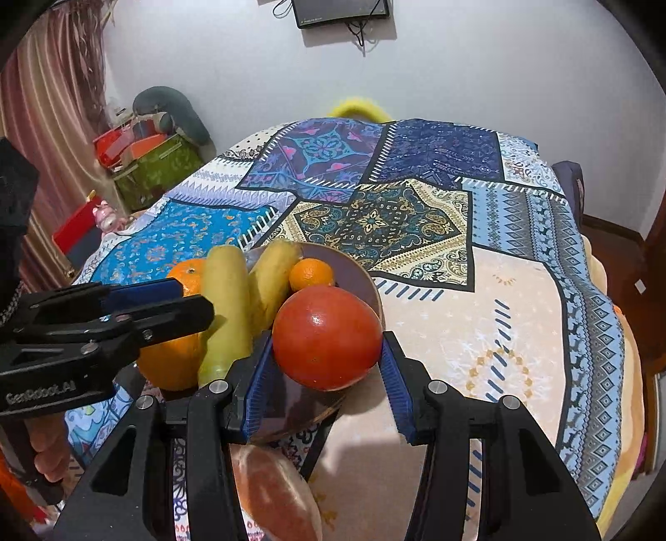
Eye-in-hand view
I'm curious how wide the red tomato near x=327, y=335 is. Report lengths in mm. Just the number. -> 45
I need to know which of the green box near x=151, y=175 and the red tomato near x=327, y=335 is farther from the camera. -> green box
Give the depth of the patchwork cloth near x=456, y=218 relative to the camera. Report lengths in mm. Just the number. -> 265
